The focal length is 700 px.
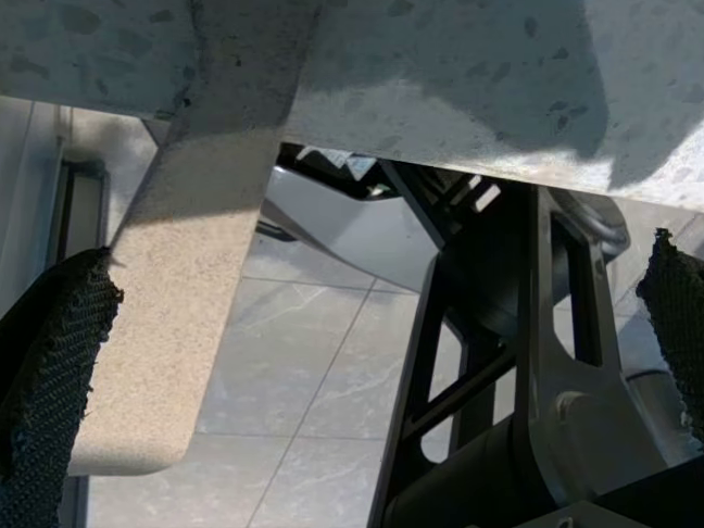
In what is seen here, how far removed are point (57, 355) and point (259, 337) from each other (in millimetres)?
1477

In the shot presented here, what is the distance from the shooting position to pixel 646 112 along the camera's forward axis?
0.127 metres

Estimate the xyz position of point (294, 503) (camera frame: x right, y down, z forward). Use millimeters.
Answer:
(-182, 749, 2154)

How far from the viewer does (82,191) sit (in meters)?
1.143

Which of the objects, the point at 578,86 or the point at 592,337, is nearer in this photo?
the point at 578,86

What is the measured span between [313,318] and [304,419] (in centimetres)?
40.9

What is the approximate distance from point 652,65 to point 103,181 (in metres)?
1.165

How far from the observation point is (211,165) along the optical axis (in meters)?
0.116

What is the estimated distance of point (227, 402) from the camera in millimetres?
1729

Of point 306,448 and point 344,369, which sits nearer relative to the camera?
point 344,369

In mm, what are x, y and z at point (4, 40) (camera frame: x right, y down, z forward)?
(-49, -32, 98)

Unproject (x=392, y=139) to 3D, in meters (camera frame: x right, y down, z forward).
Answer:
(0.007, -0.021, 0.122)

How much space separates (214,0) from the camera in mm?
96

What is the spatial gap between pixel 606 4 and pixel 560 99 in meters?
0.017

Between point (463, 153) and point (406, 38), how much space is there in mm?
26

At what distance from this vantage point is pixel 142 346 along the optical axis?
5.80 inches

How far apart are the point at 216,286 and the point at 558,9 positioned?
3.02 inches

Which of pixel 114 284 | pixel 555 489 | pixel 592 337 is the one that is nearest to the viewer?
pixel 114 284

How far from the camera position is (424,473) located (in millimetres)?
492

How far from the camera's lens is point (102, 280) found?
0.124m

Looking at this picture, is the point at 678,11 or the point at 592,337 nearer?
the point at 678,11

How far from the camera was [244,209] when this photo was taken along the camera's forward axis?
124 millimetres

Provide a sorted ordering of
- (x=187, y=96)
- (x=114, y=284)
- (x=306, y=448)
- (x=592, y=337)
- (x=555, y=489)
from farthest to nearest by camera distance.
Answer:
1. (x=306, y=448)
2. (x=592, y=337)
3. (x=555, y=489)
4. (x=114, y=284)
5. (x=187, y=96)
